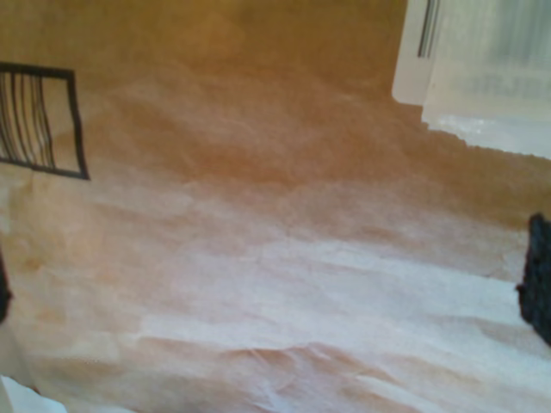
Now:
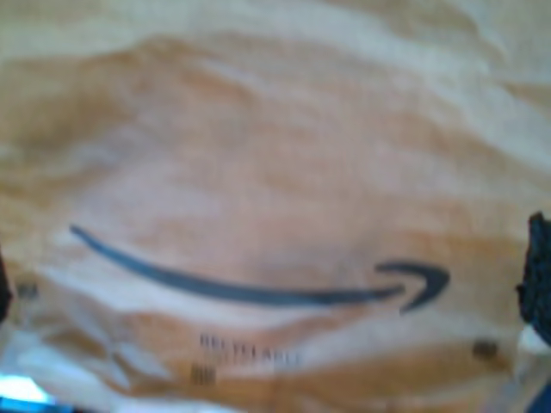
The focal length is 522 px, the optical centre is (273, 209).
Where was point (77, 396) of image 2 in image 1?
out of view
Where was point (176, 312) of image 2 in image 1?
out of view
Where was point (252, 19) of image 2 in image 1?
[446, 360]
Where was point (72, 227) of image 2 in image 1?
out of view
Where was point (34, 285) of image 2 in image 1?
out of view
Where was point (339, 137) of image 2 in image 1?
out of view
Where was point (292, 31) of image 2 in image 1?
[501, 383]
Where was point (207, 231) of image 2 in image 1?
out of view
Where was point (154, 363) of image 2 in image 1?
out of view
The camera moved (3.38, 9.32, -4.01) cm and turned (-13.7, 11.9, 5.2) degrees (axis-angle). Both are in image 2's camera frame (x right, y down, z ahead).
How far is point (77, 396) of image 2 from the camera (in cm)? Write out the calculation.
In image 1: out of view, so can't triangulate
Depth by eye ≈ 54.1 cm
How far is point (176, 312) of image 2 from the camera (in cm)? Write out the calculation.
In image 1: out of view, so can't triangulate
Depth by eye ≈ 43.2 cm
